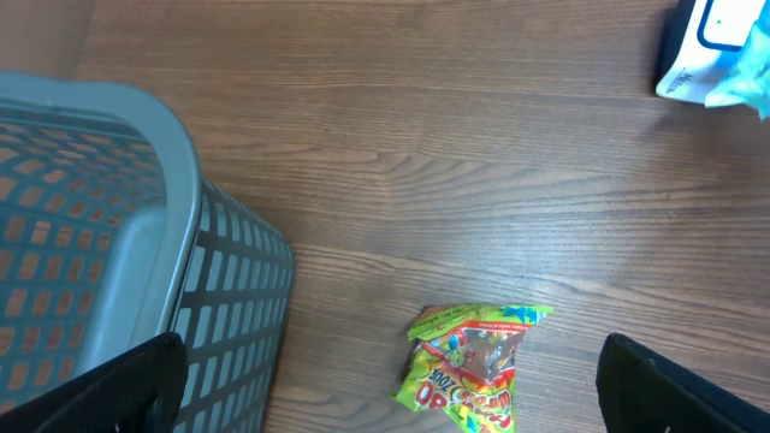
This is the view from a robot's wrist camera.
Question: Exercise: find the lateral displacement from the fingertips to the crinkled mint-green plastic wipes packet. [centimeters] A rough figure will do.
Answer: right: 33 cm

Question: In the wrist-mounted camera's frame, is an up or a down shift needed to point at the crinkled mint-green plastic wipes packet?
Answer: up

